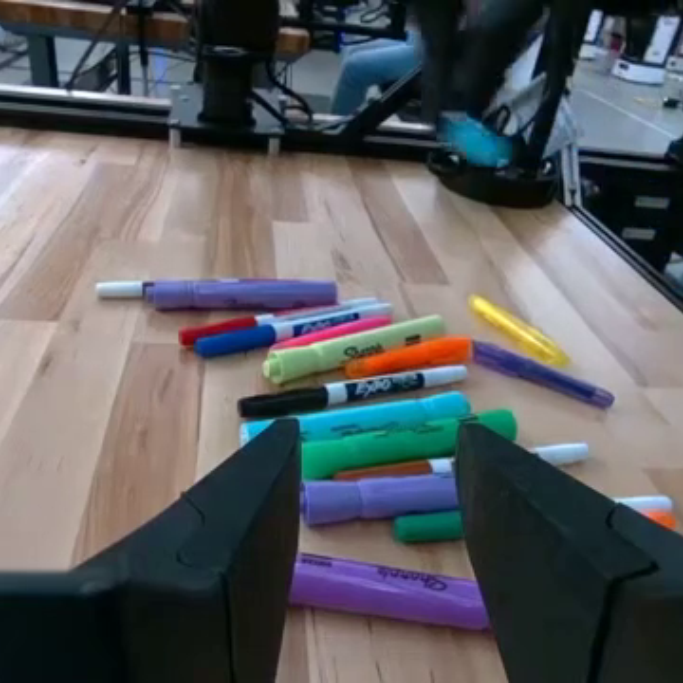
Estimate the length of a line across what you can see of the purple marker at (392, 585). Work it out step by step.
Actual size ≈ 1.8 cm
Edges: (388, 616), (395, 568)
Size in pixels = √((395 − 388)² + (616 − 568)²) = 49 px
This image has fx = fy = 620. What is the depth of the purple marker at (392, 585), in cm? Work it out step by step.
Distance = focal length × actual size / size in pixels = 620 × 1.8 / 49 = 22.8 cm
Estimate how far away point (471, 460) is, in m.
0.097
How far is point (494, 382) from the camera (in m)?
0.375
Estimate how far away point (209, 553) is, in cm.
6.1
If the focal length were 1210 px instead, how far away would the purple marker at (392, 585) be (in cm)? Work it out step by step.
Distance = focal length × actual size / size in pixels = 1210 × 1.8 / 49 = 44.4 cm
